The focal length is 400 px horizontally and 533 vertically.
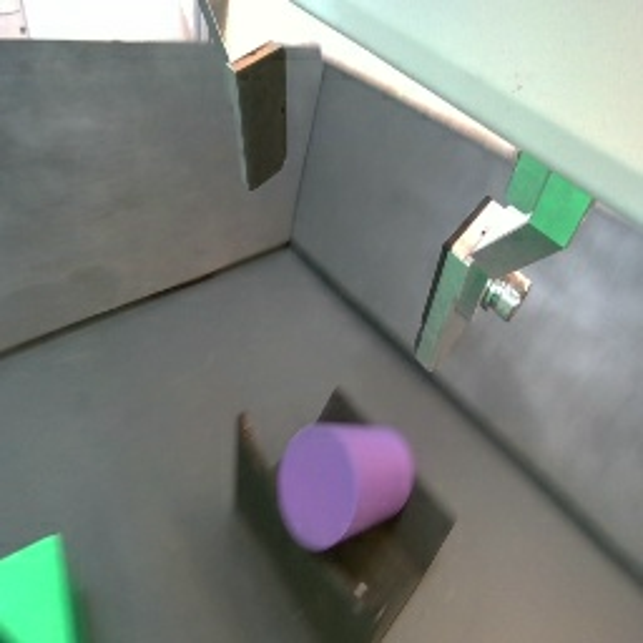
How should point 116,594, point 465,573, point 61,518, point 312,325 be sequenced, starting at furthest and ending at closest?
point 312,325, point 465,573, point 61,518, point 116,594

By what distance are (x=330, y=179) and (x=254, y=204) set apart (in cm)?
10.6

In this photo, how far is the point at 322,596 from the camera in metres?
0.226

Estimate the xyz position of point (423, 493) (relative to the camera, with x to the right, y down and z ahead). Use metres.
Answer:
(0.080, 0.093, 0.286)

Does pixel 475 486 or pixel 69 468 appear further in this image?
pixel 475 486

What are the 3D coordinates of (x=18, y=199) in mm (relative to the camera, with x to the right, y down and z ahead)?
(-268, -85, 354)

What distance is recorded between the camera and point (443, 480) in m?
0.340

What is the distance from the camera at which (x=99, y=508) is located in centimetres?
27.7

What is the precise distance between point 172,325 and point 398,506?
262 mm

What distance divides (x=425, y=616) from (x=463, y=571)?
0.044 m

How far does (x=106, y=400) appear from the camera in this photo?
33.5 cm

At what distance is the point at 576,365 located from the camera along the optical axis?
360 mm

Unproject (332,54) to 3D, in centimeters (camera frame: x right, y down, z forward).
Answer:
(3.0, -31.7, 61.1)

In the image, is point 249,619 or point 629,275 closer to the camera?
point 249,619

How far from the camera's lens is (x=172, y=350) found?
1.259 feet

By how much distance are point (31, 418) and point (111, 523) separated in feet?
0.347

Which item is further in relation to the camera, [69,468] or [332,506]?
[69,468]

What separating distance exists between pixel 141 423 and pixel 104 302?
0.396 ft

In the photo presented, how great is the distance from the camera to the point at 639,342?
34.5 cm

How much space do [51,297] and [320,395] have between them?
0.858 ft

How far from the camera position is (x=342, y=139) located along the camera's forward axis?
539mm

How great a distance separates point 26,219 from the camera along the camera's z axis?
35.7 cm

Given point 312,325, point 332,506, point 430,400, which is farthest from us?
point 312,325
